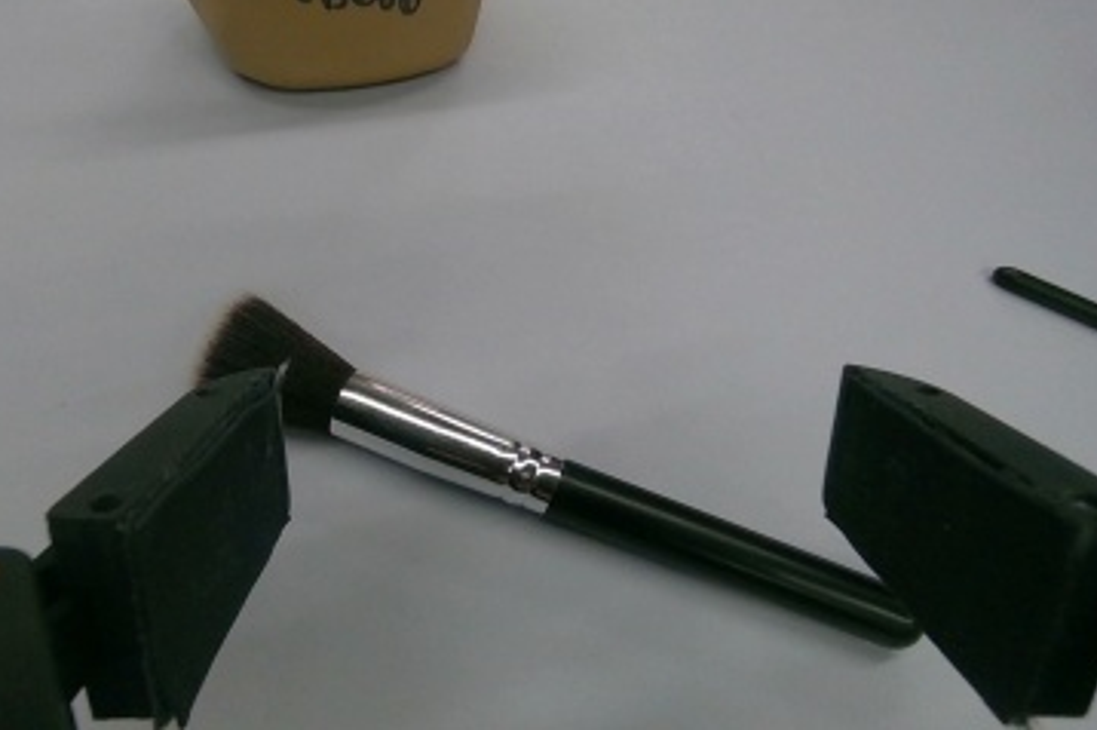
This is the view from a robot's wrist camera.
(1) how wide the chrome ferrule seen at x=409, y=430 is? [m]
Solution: 0.013 m.
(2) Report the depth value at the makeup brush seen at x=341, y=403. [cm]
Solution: 13.3 cm.
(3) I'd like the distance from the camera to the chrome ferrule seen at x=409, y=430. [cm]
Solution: 13.3 cm.
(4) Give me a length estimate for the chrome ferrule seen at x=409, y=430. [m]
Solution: 0.045 m.
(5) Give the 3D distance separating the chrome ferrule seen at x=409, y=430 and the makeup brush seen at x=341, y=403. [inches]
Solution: 0.6 in.
